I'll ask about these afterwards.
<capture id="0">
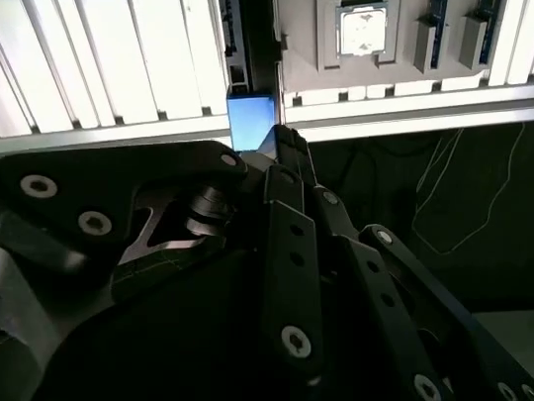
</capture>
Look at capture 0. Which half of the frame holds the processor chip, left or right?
right
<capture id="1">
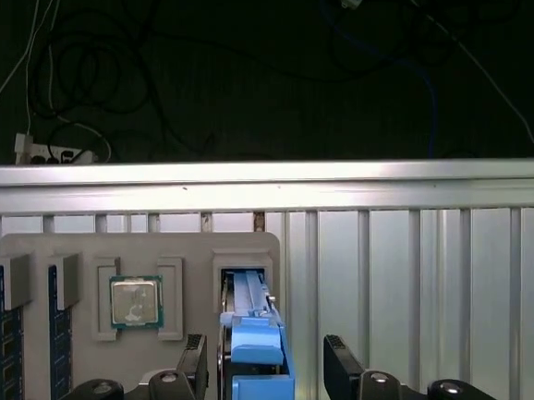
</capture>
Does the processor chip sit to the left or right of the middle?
left
